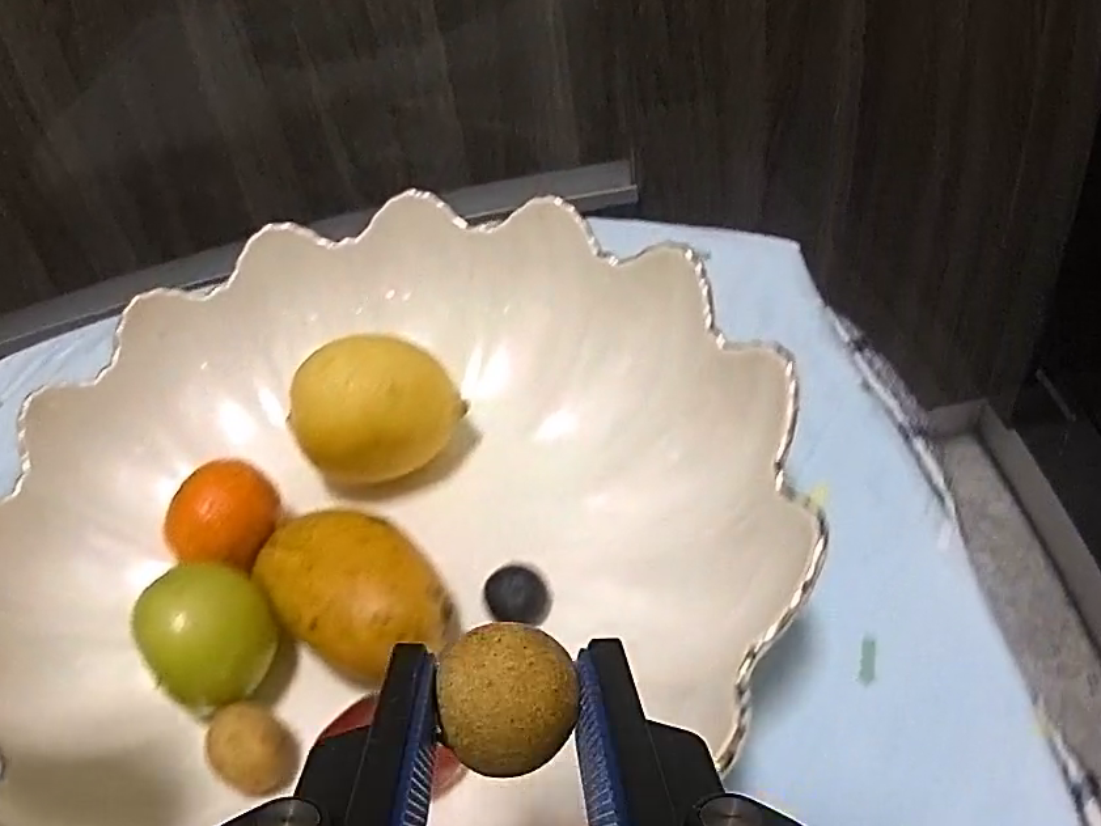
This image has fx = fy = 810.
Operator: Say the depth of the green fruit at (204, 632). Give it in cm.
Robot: ~23.0 centimeters
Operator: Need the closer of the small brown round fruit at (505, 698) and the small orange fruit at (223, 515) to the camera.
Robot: The small brown round fruit
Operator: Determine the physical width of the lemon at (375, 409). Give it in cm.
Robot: ~5.9 centimeters
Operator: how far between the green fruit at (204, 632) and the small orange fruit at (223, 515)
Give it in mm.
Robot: ~49 millimeters
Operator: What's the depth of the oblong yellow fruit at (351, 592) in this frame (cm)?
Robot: ~23.7 centimeters
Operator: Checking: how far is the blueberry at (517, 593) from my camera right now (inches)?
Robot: ~10.0 inches
